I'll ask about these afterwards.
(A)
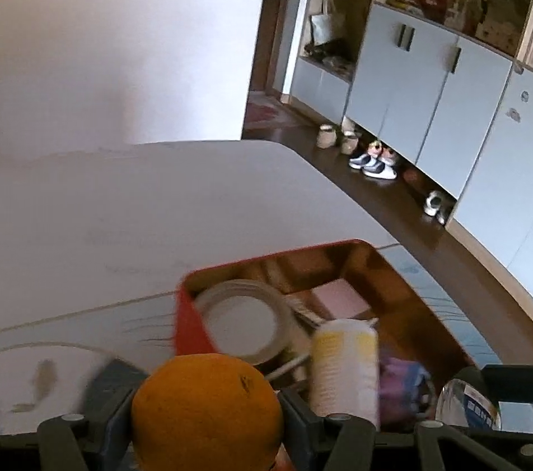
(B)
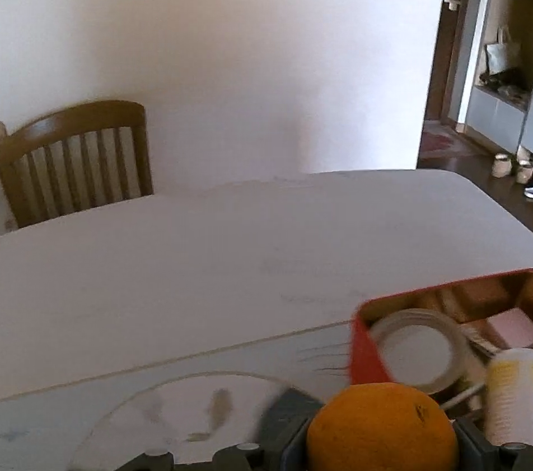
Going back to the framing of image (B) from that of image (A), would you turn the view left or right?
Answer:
left
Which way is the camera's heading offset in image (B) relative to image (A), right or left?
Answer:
left
